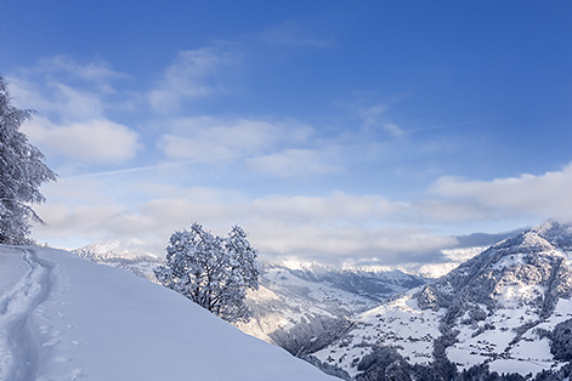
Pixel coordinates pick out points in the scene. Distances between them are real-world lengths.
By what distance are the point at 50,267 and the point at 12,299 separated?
27.5ft

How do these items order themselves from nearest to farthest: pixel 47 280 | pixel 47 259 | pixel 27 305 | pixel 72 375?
pixel 72 375, pixel 27 305, pixel 47 280, pixel 47 259

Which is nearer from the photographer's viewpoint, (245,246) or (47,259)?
(47,259)

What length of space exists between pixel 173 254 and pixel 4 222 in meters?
10.4

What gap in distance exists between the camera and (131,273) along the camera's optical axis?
753 inches

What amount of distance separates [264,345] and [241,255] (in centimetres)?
1710

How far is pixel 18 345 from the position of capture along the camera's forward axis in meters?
6.80

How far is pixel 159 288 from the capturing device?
585 inches

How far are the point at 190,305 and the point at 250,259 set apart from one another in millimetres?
13199

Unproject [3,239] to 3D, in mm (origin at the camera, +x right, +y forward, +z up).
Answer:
(-19848, 26363, -3643)

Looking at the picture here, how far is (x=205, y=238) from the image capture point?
25.8 metres

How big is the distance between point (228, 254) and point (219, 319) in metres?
13.9

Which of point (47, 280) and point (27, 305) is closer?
point (27, 305)

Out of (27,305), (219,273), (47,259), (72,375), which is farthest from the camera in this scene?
(219,273)

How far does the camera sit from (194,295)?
24749 millimetres

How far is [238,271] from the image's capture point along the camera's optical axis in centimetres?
2463

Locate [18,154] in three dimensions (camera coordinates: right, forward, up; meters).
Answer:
(-18.02, 25.62, 2.30)

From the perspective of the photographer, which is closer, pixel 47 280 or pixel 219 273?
pixel 47 280

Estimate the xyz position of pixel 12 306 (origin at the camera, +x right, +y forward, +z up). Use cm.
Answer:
(-714, 967, -312)

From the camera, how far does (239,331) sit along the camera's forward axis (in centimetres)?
1019

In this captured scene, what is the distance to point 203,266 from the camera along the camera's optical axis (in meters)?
25.1

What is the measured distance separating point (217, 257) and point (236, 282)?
86.2 inches

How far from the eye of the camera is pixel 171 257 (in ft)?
84.8
